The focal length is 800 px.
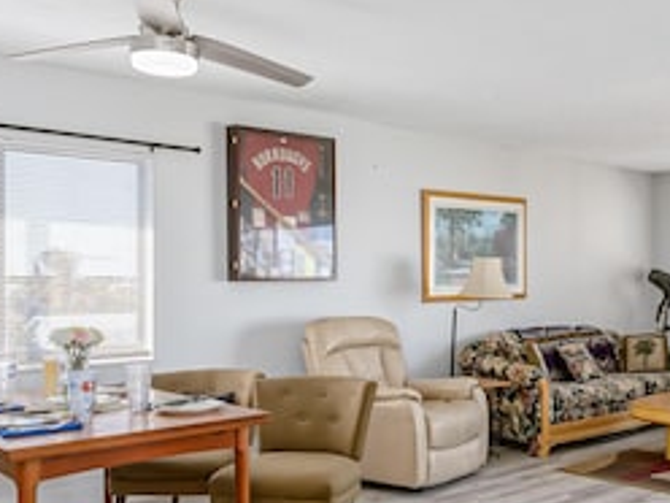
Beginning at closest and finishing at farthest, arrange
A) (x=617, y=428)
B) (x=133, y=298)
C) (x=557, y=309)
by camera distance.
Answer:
(x=133, y=298), (x=617, y=428), (x=557, y=309)

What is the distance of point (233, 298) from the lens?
549cm

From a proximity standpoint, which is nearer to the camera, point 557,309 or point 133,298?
point 133,298

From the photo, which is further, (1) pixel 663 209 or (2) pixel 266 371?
(1) pixel 663 209

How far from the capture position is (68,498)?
16.0 ft

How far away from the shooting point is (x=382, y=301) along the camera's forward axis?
613 cm

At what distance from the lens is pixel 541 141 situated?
6704 millimetres

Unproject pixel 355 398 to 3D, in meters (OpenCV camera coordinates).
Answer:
(0.12, 0.72, 3.95)

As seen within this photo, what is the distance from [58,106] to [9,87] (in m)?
0.24

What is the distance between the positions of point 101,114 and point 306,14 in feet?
5.83

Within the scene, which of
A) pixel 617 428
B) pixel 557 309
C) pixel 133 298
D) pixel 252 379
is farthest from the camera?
pixel 557 309

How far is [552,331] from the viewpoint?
684cm

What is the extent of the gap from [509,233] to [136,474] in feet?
13.1

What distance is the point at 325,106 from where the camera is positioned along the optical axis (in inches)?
226

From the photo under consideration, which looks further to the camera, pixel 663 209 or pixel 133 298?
pixel 663 209

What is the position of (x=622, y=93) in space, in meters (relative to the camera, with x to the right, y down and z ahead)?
(1.83, -1.01, 4.88)

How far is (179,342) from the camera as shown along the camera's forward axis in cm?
527

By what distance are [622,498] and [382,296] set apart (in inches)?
95.7

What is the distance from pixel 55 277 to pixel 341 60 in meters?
2.01

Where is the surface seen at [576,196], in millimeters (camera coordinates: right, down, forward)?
(2361, -547, 7541)

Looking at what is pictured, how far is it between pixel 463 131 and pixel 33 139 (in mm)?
3049

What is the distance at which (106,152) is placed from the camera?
16.8 feet

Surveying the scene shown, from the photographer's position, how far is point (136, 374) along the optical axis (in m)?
3.69
